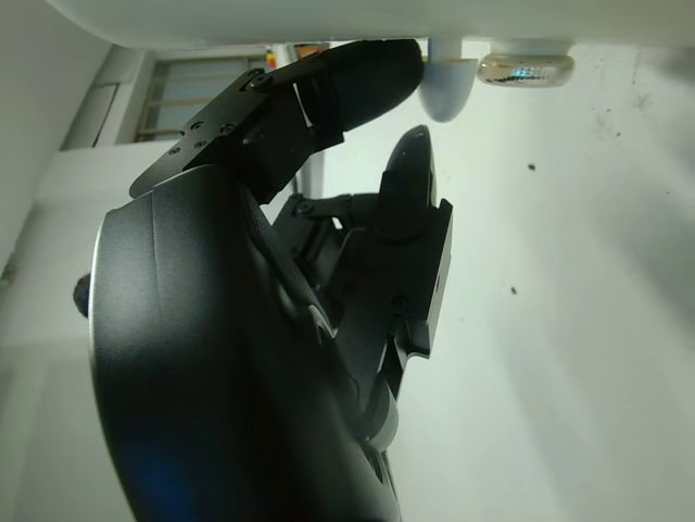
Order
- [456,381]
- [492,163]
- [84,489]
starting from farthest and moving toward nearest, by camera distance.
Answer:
1. [84,489]
2. [456,381]
3. [492,163]

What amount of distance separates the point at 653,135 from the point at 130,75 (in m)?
4.81

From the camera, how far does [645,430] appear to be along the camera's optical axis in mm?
138

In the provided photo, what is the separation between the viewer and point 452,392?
0.958 feet

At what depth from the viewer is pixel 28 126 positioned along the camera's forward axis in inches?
109.31

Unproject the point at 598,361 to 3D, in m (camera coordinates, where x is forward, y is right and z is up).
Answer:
(0.158, 0.128, -0.054)

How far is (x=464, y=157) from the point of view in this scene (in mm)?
222

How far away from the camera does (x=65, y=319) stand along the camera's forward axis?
236.1 cm

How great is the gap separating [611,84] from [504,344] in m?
0.16

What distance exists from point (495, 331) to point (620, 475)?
0.10 m

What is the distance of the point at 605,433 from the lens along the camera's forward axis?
15.6 cm

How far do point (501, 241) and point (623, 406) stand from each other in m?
0.10

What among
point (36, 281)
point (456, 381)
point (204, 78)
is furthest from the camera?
point (204, 78)

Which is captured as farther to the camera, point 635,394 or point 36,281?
point 36,281

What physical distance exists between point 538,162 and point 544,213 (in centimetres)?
2.8

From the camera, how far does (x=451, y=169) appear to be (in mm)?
236

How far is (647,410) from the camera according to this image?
0.14 meters

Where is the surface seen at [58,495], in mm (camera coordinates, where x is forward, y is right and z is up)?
(1919, -1744, -1507)

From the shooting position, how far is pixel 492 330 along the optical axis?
8.94 inches

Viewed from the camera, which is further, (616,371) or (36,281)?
(36,281)

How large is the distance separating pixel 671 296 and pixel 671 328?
1.3 centimetres

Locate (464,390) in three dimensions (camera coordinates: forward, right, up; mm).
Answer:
(274, 107, -118)
